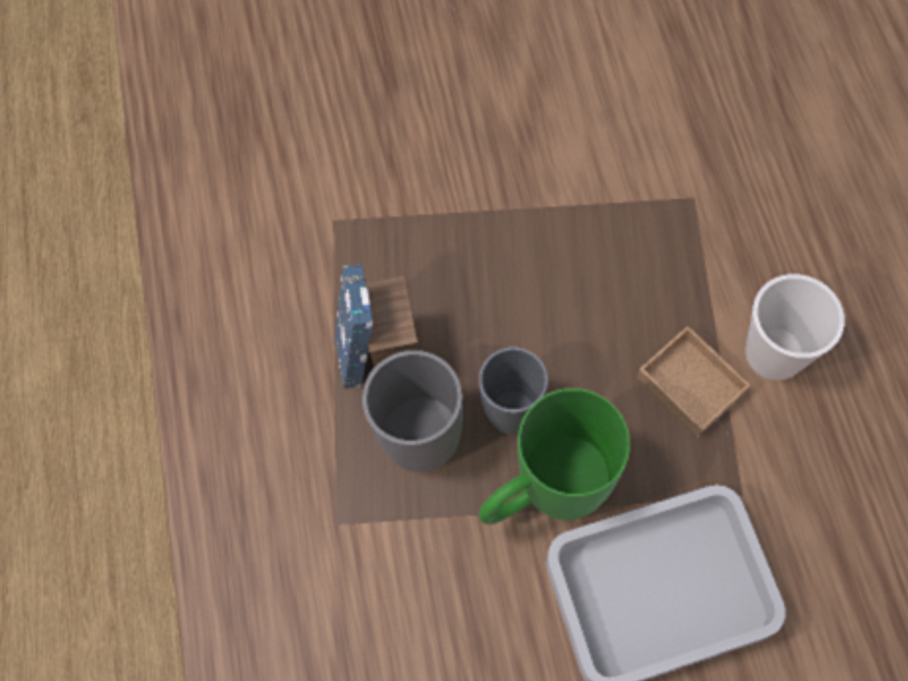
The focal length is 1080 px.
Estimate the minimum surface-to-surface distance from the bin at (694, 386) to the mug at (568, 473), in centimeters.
Approximately 6.3 centimetres.
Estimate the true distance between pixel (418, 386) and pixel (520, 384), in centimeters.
Approximately 7.8 centimetres.
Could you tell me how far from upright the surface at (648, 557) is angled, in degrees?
Approximately 90 deg.
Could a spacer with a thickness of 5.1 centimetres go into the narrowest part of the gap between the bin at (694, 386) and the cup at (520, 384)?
Yes.
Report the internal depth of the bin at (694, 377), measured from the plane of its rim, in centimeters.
Approximately 1.6 centimetres.
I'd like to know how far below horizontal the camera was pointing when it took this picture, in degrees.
Approximately 68 deg.
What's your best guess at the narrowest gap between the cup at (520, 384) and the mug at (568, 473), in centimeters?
Approximately 0.4 centimetres.
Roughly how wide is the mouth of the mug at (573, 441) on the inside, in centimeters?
Approximately 7.2 centimetres.
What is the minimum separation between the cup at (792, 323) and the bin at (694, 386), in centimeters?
Approximately 1.7 centimetres.
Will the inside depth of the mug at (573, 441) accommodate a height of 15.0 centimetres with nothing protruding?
No.
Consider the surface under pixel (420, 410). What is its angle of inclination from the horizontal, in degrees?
Approximately 1 deg.
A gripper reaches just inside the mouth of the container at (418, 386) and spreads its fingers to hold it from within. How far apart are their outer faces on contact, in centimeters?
Approximately 6.3 centimetres.
